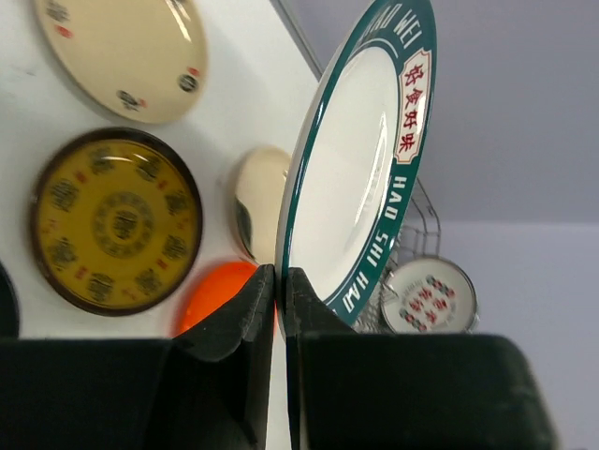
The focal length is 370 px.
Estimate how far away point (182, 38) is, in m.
0.346
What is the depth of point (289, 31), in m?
0.514
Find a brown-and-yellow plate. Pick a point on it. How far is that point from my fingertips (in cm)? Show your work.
Where the fingertips would meet: pixel (282, 272), depth ≈ 14.9 cm
Brown-and-yellow plate: pixel (115, 227), depth ≈ 29.9 cm
Forward = object depth − fingertip depth = 29.9 − 14.9 = 15.0 cm
Right of the fingertips ≈ -14.3 cm
Down from the fingertips ≈ -2.0 cm
Straight-line distance = √(forward² + right² + down²) = √(15.0² + (-14.3)² + (-2.0)²) = 20.8 cm
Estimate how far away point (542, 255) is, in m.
0.829
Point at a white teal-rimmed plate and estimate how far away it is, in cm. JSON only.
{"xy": [358, 150], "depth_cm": 21.4}
